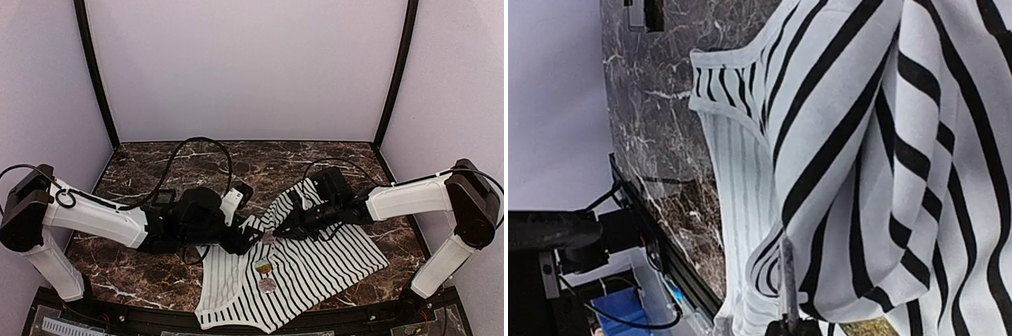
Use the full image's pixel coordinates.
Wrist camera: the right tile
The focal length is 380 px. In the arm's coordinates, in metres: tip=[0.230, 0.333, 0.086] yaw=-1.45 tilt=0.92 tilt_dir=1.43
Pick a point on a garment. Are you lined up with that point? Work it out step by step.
Garment: pixel (837, 94)
Spot straight below the gripper: (903, 273)
Error right in the picture: about -0.028 m
Error up in the picture: about 0.057 m
Picture right, in the arm's axes = (cos(yaw), sin(yaw)) = (cos(-1.45), sin(-1.45)) = (0.121, -0.993)
Picture up, in the arm's axes = (-sin(yaw), cos(yaw)) = (0.993, 0.121)
Move = error right * picture right + error up * picture up = -0.028 * (0.121, -0.993) + 0.057 * (0.993, 0.121) = (0.053, 0.035) m
Target = tip + move = (0.230, 0.333) + (0.053, 0.035) = (0.283, 0.368) m
Length of the move = sqrt(0.053^2 + 0.035^2) = 0.064 m
Lined up (within 0.02 m)? 0.064 >= 0.02, so no
